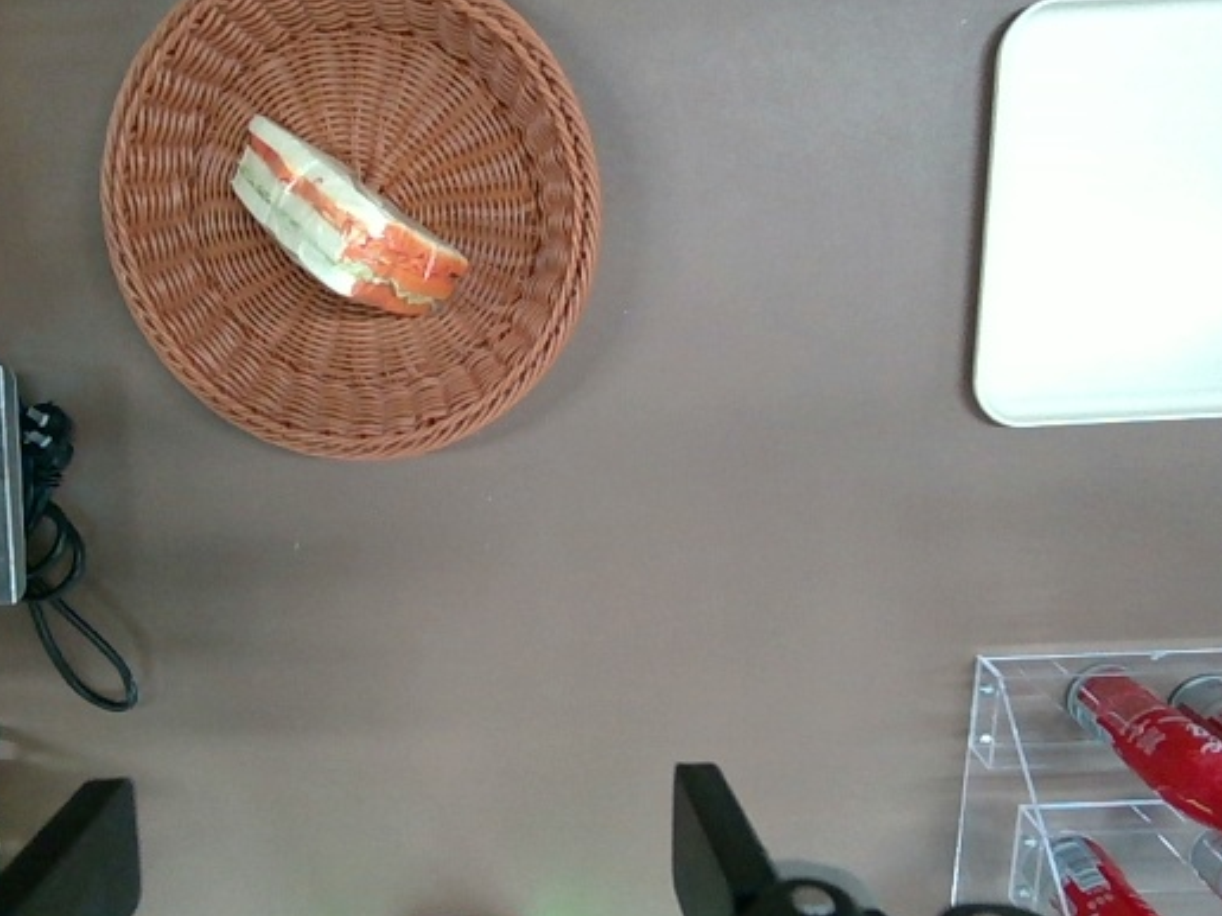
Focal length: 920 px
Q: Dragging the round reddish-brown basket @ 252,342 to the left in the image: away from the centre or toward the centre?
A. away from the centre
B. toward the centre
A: A. away from the centre
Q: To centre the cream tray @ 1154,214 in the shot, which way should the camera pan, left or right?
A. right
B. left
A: A. right
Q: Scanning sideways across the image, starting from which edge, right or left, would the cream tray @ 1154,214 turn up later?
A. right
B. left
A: B. left
